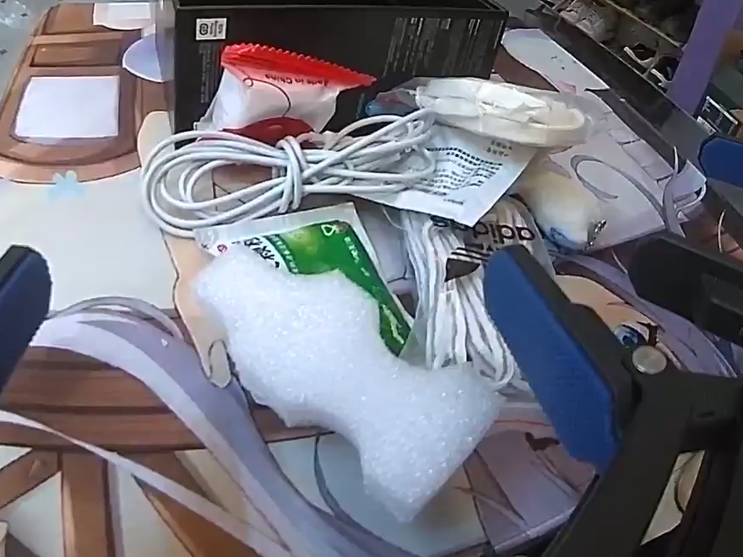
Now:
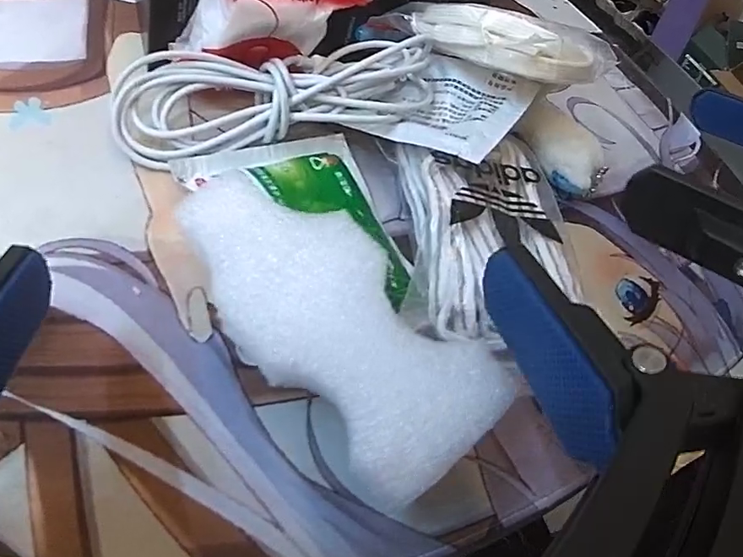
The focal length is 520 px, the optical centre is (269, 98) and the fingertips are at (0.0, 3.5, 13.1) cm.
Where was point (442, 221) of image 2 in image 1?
[439, 278]
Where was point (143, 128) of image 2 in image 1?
[170, 200]
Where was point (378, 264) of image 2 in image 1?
[372, 313]
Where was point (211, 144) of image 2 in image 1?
[232, 214]
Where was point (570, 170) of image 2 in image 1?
[567, 226]
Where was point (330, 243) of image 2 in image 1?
[330, 297]
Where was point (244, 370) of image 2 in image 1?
[258, 410]
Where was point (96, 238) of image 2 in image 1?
[128, 297]
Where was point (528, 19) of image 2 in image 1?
[520, 89]
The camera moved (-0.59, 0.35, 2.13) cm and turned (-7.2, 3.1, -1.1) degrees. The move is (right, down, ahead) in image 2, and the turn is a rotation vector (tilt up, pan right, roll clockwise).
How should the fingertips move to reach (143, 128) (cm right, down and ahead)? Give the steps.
In image 1: (170, 200)
Lens distortion: small
With the camera's turn undone = (170, 200) rotated by (7.2, -3.1, 1.1) degrees = (141, 132)
Parallax in y = 132 - 128 = 4 px, too small to triangulate
Depth ≈ 17.9 cm
Right of the camera = (x - centre x) * depth / focal length = (143 - 269) * 17.9 / 520 = -4.3 cm
Down from the camera = (y - centre y) * depth / focal length = (128 - 98) * 17.9 / 520 = 1.0 cm
From the fingertips = (right, down, depth) - fingertips = (-4.3, 1.0, 17.9) - (0.0, 3.5, 13.1) = (-4.3, -2.5, 4.8) cm
Would closing now pinch that exact spot? no
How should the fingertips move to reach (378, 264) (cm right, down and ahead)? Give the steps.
In image 1: (372, 313)
Lens distortion: significant, but it mostly cancels in the depth
With the camera's turn undone = (372, 313) rotated by (7.2, -3.1, 1.1) degrees = (336, 240)
Parallax in x = 336 - 378 = -42 px
Pixels from centre = 336 - 269 = 67 px
Depth = (focal length * move right - pixels from centre * move ahead) / parallax = (520 * (-0.59) - 67 * 2.13) / (-42) = (-306.8 - 142.71) / (-42) = -449.51 / (-42) = 10.7 cm
Right of the camera ≈ 2.4 cm
Down from the camera ≈ 3.6 cm
From the fingertips = (right, down, depth) - fingertips = (2.4, 3.6, 10.7) - (0.0, 3.5, 13.1) = (2.4, 0.1, -2.4) cm
Would closing now pinch that exact spot? maybe
